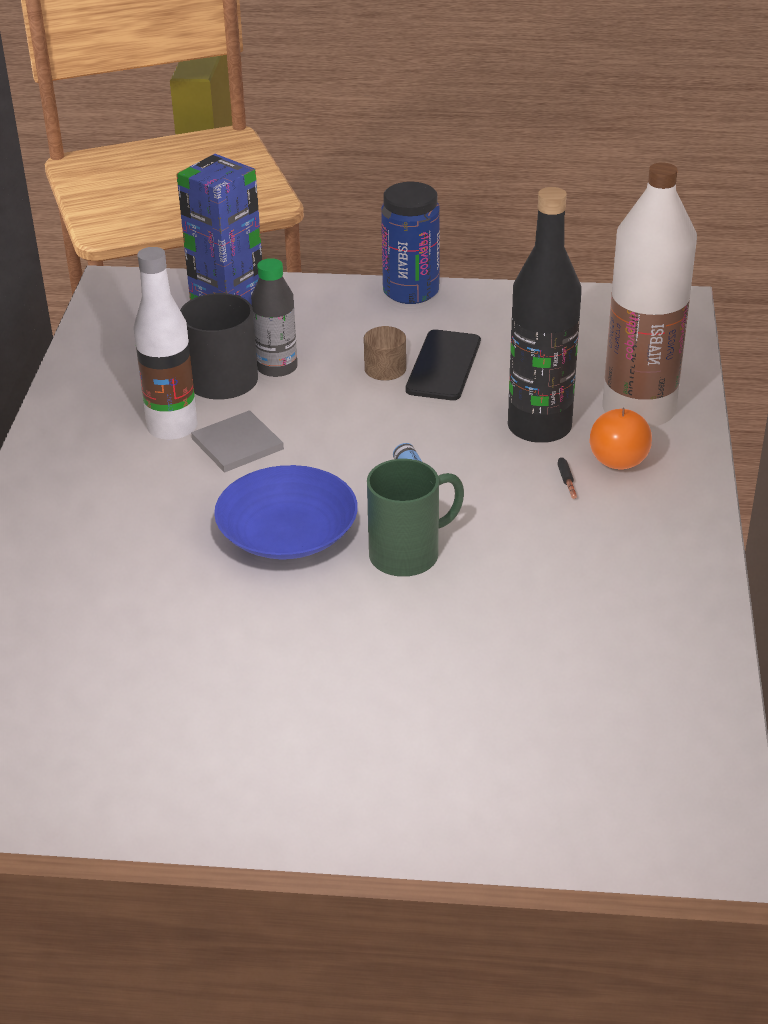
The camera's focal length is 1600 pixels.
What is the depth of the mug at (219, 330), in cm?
197.7
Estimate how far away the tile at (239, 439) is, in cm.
195.8
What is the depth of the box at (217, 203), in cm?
197.1
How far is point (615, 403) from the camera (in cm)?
187.6
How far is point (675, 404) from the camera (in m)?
1.887
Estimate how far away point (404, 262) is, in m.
2.058
